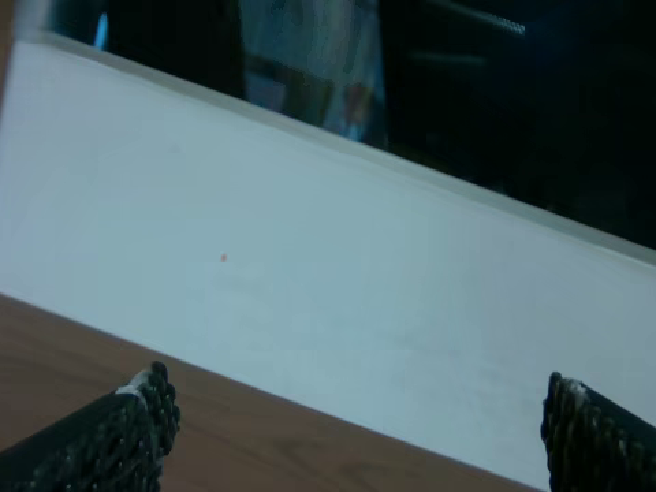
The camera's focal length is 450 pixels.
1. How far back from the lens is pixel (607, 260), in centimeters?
Estimated at 55.8 centimeters.
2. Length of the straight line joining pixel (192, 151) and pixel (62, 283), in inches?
Straight line: 10.9 inches.
